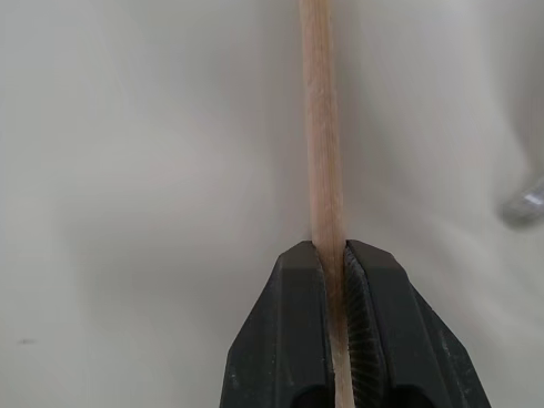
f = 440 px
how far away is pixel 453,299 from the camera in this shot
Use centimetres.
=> Roughly 10.5 cm from the viewpoint.
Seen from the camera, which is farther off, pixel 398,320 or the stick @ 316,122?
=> The stick @ 316,122, it's more distant.
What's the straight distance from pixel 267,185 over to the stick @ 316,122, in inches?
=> That's roughly 0.8 in.
